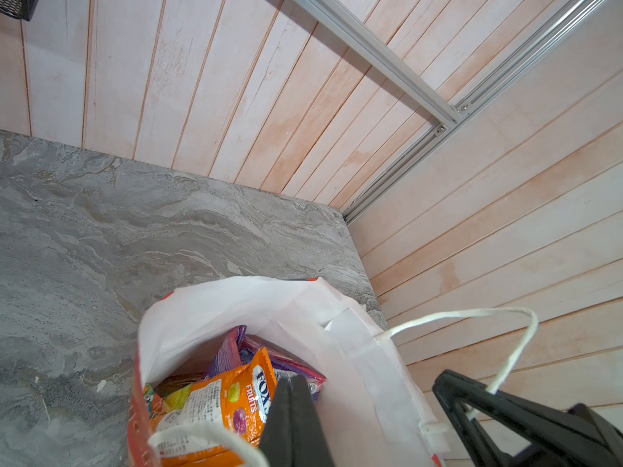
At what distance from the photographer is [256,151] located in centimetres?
58.1

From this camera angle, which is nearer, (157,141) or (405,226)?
(157,141)

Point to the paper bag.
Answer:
(208, 308)

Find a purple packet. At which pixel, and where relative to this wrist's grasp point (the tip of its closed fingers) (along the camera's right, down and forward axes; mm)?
(227, 347), offset (-80, 58, 171)

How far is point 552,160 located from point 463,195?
0.528ft

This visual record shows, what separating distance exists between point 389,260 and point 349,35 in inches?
21.94

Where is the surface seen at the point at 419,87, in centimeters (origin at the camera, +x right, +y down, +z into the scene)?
(20.8, -26.6, 53.9)

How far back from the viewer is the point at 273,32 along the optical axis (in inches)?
16.48

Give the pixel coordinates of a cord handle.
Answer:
[534,324]

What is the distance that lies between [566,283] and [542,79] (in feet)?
1.269

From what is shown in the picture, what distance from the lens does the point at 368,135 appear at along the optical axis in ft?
2.198

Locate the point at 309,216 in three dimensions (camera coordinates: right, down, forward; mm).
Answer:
(-10, -44, 745)

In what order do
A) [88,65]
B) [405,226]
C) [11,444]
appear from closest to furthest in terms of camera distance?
[11,444] → [88,65] → [405,226]

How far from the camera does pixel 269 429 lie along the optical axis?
67 millimetres

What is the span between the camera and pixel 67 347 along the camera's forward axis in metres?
0.292

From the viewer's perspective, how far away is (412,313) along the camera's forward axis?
0.739 meters

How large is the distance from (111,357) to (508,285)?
29.05 inches

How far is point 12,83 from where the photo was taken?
13.26 inches

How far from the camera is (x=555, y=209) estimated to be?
55.5 cm
